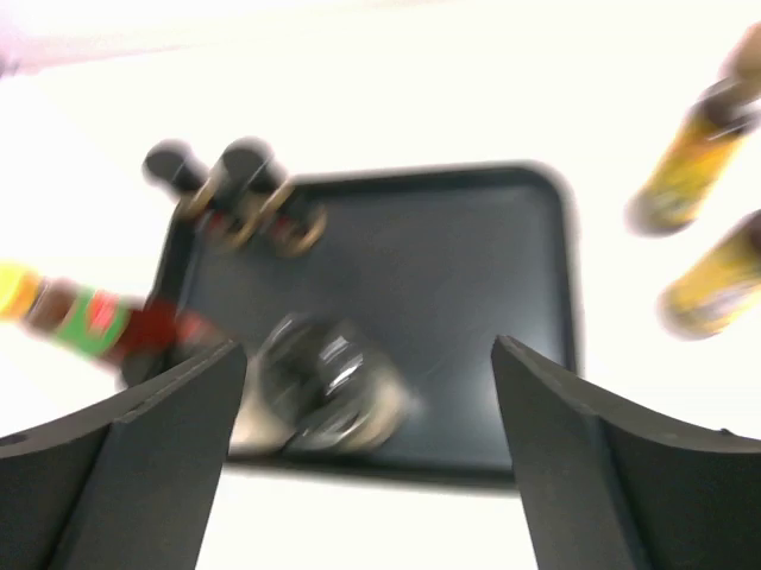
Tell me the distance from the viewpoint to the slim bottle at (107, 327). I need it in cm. The depth is 25.3 centimetres.
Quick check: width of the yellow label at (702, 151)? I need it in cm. Somewhere near 3.1 centimetres.
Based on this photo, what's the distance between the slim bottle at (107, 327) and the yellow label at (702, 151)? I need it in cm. About 34.6 centimetres apart.
